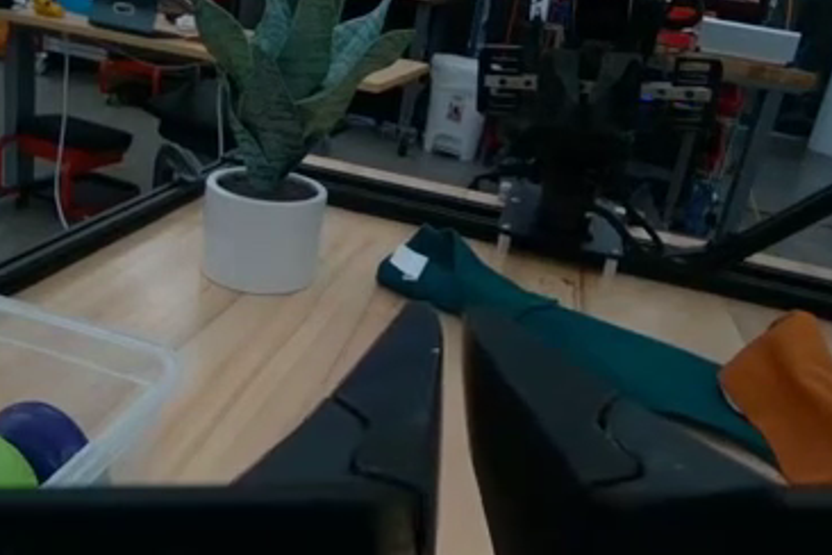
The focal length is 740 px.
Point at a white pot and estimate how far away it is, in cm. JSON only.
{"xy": [260, 233], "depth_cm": 56.2}
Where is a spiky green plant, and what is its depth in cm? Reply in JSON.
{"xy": [296, 67], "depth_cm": 55.1}
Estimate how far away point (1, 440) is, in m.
0.30
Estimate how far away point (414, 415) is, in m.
0.07
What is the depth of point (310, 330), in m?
0.53
